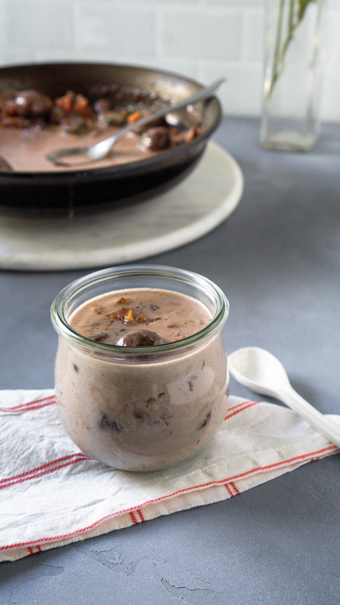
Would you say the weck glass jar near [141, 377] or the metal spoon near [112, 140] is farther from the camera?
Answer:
the metal spoon
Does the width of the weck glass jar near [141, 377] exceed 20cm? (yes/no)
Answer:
no
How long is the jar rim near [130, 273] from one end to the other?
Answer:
about 10.1cm
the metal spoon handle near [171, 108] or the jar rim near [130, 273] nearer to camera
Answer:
the jar rim
